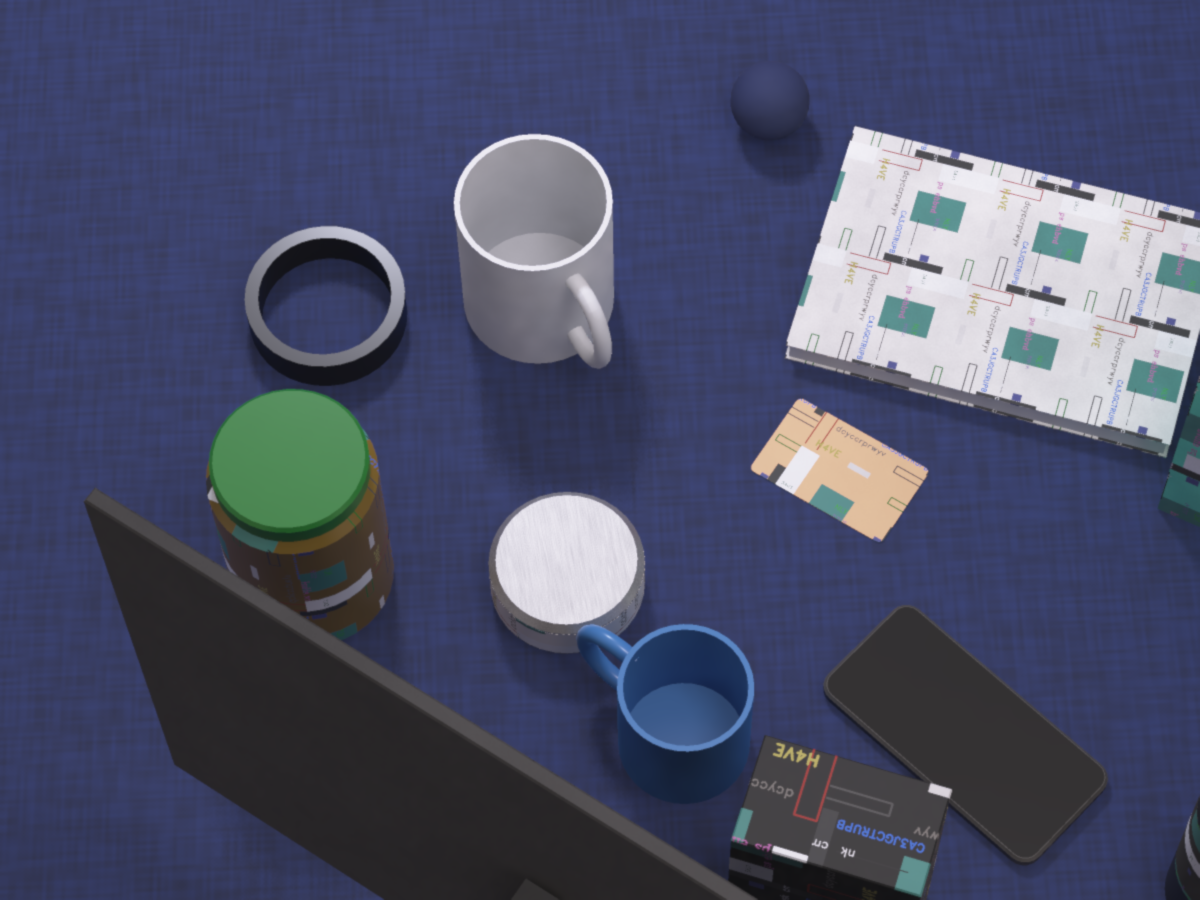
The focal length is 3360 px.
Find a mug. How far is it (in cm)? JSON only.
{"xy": [677, 708], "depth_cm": 181.6}
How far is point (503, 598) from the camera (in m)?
1.815
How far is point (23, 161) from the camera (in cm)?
198.0
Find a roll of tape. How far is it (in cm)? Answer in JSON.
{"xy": [309, 251], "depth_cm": 193.7}
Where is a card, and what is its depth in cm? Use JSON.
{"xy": [839, 470], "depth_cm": 188.3}
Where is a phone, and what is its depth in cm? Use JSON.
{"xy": [965, 734], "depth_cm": 180.3}
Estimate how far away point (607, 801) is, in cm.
179.7
